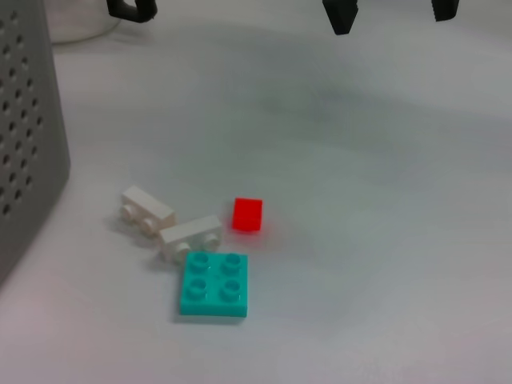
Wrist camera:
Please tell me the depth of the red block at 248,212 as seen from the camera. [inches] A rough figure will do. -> 11
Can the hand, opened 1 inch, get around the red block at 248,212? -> Yep.
